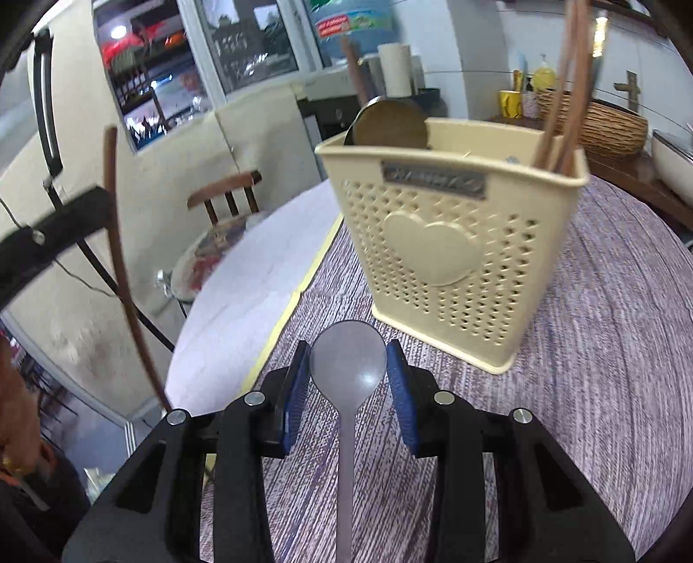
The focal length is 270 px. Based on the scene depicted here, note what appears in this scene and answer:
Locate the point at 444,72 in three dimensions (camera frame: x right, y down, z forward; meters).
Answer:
(0.313, -0.668, 0.619)

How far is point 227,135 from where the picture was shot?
2.460 ft

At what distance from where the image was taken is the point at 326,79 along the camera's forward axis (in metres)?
0.670

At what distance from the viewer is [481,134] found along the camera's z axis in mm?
131

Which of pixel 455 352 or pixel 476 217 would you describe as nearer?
pixel 476 217

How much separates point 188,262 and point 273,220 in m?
0.381

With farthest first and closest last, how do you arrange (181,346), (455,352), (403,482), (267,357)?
(181,346)
(267,357)
(455,352)
(403,482)

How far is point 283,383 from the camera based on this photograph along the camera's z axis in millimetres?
89

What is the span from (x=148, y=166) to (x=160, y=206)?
0.147m

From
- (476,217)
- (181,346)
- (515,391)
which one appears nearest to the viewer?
(476,217)

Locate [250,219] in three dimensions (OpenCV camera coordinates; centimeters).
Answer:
(-28.0, -17.9, 73.0)

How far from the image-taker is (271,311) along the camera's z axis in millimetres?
279

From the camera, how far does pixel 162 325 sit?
2.779 ft

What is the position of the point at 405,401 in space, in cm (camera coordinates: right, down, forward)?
(1.9, 3.9, 8.1)

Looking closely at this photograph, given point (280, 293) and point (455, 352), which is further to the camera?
point (280, 293)

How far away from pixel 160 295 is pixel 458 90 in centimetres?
124.8

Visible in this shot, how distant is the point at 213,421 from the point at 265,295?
9.41 inches

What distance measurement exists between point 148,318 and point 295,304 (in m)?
0.865

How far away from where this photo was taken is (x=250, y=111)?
756mm

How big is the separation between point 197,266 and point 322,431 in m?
0.592

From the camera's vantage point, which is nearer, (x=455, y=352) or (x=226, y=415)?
(x=226, y=415)

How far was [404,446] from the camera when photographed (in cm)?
15.3

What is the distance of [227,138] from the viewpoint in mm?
757
